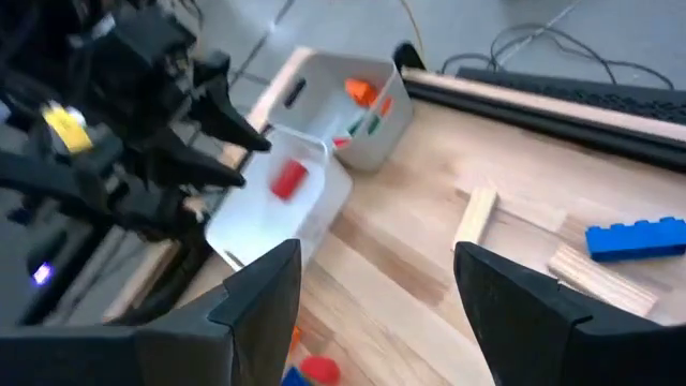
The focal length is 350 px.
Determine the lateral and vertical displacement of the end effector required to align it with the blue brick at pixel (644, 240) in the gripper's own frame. Right by 22.1 centimeters, down by 7.2 centimeters.
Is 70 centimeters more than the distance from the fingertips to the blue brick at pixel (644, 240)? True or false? True.
